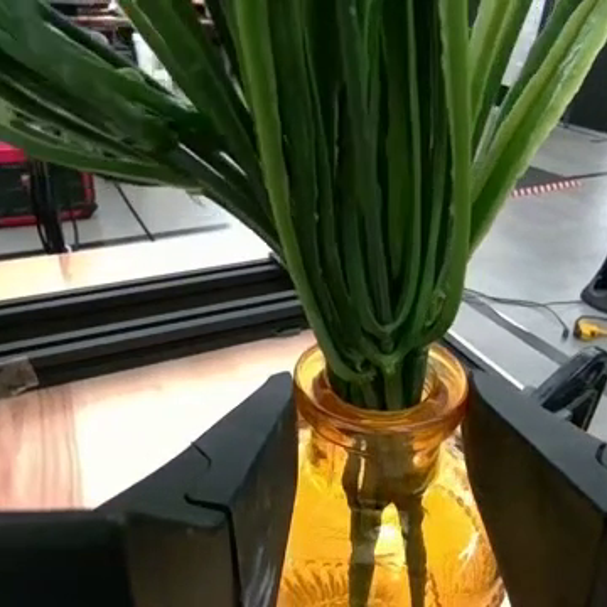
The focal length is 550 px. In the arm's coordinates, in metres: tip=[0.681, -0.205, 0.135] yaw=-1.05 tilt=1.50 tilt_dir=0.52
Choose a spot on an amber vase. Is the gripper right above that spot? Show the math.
Amber vase: at (380, 442)
Going straight down, the gripper lands: below the image
Gap right in the image ≈ -0.002 m
Gap up in the image ≈ -0.018 m, ignoring height (the point only appears above the landing spot because of the viewpoint)
Image right, in the arm's axes = (cos(yaw), sin(yaw)) = (cos(-1.05), sin(-1.05)) = (0.498, -0.867)
Image up, in the arm's axes = (-sin(yaw), cos(yaw)) = (0.867, 0.498)
Move = gap right × image right + gap up × image up = -0.002 × (0.498, -0.867) + (-0.018) × (0.867, 0.498) = (-0.017, -0.007) m
Target = tip + move = (0.681, -0.205) + (-0.017, -0.007) = (0.664, -0.212) m
Length of the move = √((-0.017)² + (-0.007)²) = 0.018 m
Lined up (within 0.02 m)? 0.018 < 0.02, so yes
